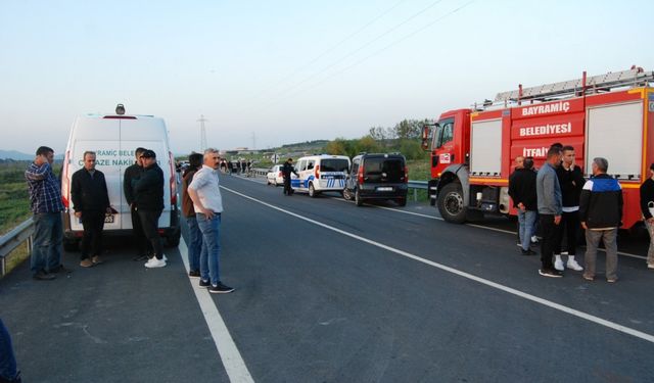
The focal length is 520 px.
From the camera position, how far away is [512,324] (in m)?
5.30

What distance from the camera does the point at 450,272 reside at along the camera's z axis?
771 centimetres

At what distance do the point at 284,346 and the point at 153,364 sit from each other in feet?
3.68

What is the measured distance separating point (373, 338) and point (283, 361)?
96 cm

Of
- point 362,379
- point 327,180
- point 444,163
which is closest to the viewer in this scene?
point 362,379

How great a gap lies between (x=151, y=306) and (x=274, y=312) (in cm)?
147

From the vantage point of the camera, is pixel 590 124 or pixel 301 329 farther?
pixel 590 124

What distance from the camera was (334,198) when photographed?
2312 cm

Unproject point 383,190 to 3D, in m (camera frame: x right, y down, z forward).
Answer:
(2.03, -0.04, 18.59)

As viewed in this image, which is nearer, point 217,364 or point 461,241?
point 217,364

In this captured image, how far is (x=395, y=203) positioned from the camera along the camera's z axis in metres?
19.8

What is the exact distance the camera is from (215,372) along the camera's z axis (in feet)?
13.6

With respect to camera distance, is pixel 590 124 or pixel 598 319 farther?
pixel 590 124

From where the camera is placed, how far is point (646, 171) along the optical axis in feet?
28.3

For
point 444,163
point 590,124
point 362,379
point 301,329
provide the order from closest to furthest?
1. point 362,379
2. point 301,329
3. point 590,124
4. point 444,163

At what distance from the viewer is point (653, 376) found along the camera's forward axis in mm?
4047

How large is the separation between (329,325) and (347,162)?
1829 centimetres

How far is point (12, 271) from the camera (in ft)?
26.7

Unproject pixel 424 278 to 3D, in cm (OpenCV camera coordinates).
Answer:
(138, 122, 733)

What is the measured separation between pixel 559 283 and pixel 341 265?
3.15m

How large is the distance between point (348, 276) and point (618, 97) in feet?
19.2

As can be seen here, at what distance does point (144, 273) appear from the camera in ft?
25.6

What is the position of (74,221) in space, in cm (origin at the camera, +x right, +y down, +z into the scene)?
(-423, 50, 870)
